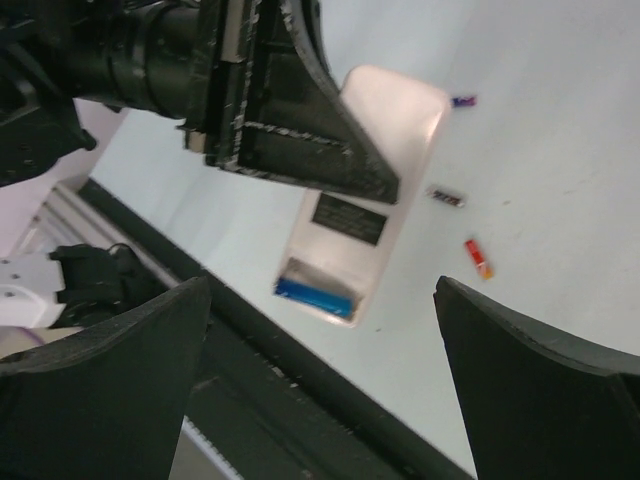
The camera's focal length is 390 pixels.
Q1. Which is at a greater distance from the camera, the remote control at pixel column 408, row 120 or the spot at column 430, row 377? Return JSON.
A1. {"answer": "spot at column 430, row 377"}

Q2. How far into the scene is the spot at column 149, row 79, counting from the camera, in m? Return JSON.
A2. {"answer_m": 0.190}

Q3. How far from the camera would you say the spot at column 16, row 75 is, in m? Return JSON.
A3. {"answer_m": 0.186}

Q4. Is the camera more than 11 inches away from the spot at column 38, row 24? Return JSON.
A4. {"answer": false}

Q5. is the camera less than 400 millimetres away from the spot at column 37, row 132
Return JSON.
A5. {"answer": true}

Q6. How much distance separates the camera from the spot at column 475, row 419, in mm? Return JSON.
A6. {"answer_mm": 112}

